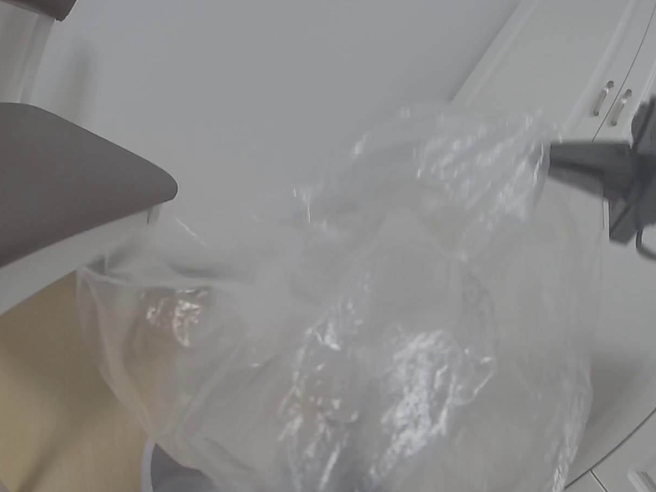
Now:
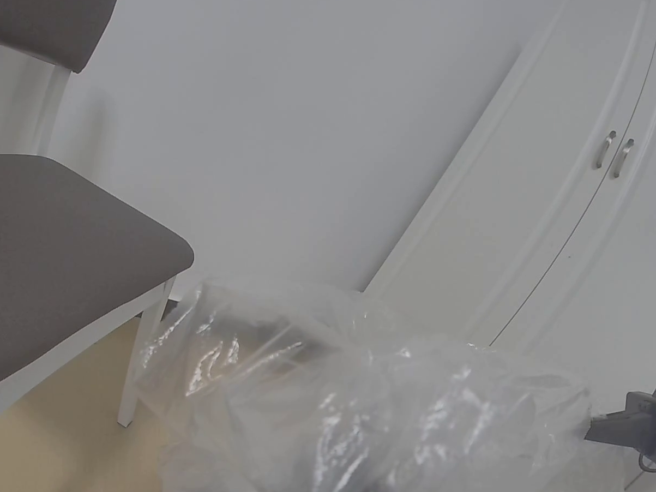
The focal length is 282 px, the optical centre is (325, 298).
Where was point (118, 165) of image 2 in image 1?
[102, 115]
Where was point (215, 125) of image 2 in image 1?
[201, 72]
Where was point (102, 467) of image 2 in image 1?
[89, 422]
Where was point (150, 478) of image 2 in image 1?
[139, 432]
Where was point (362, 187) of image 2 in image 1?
[355, 137]
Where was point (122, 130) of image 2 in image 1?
[106, 79]
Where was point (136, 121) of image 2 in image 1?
[120, 70]
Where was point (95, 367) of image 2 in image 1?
[82, 324]
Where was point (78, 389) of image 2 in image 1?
[65, 345]
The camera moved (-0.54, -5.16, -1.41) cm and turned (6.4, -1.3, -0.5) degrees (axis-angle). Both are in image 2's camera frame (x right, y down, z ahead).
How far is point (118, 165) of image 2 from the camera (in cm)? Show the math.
In image 1: (102, 115)
Lens distortion: too large to triangulate
Estimated depth ≈ 54.7 cm
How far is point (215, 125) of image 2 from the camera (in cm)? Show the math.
In image 1: (201, 72)
Lens distortion: too large to triangulate
Estimated depth ≈ 60.6 cm
